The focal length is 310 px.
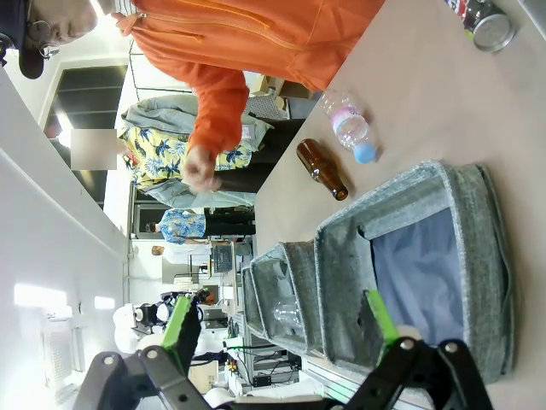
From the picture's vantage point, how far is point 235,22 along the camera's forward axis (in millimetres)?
498

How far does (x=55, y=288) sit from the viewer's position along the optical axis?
8.252 ft

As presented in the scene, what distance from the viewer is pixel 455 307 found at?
0.292m

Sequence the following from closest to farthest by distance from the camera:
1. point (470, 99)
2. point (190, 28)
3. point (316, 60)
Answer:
point (470, 99) → point (190, 28) → point (316, 60)

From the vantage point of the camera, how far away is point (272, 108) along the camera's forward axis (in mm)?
2956

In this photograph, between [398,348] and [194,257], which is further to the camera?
[194,257]

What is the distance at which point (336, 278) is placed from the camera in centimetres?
48.0

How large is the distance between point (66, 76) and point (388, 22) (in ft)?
17.025

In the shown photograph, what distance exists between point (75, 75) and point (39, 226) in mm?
2908

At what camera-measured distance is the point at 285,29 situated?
506 mm

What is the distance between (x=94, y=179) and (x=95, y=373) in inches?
209.92

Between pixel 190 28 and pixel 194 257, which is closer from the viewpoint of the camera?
pixel 190 28

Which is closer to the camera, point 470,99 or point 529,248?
point 529,248

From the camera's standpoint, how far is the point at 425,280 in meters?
0.347

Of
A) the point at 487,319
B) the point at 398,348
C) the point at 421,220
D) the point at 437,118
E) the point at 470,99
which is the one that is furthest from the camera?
the point at 421,220

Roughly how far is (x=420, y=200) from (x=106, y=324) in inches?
177.59

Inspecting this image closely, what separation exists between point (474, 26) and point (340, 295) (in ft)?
1.359

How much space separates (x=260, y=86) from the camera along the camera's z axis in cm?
348.8

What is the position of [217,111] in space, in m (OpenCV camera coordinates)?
(-0.134, -0.238, 0.703)

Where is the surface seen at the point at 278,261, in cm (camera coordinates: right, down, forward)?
(1.5, 13.9, 82.8)

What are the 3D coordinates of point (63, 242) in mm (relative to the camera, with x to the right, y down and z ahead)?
(-2328, 347, 2843)

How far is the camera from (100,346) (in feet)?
10.913

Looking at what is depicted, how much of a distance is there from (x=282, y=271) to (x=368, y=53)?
58.4 centimetres
